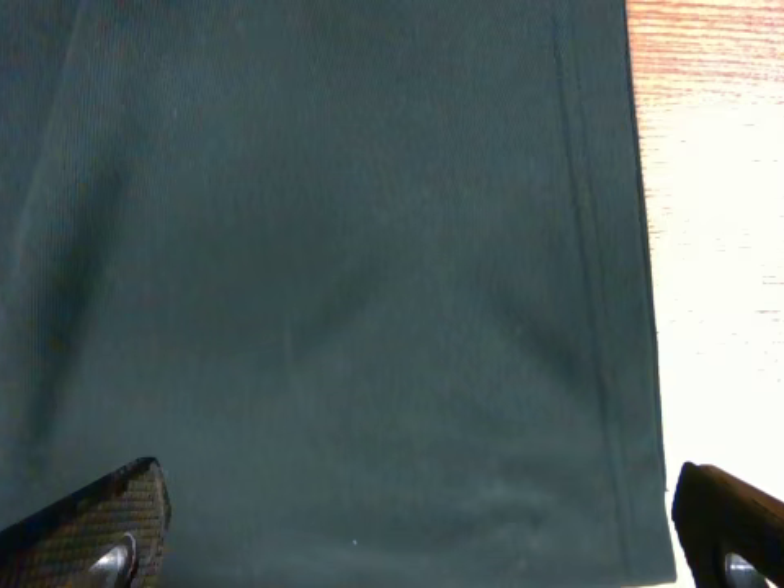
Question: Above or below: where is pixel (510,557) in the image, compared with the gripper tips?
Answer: below

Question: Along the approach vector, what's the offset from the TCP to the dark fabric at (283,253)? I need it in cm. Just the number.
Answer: 10.1

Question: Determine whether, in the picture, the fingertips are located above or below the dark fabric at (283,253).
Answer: below

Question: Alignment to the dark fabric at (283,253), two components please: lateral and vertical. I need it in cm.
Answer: left: 5.3 and up: 0.7

